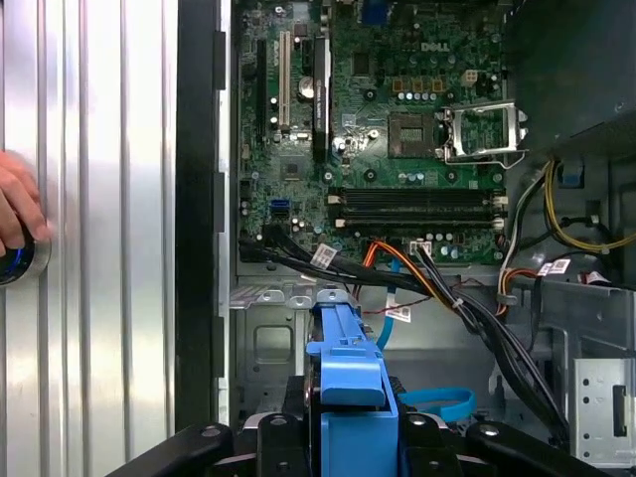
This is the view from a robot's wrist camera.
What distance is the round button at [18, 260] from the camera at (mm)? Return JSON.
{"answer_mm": 351}
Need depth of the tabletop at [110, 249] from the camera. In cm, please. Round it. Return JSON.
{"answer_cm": 38}
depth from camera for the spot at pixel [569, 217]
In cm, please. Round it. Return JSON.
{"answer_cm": 38}
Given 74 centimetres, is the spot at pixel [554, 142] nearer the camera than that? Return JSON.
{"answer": true}
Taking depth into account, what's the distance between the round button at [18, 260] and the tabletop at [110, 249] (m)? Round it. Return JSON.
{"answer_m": 0.08}
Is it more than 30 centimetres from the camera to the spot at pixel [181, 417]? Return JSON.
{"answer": false}
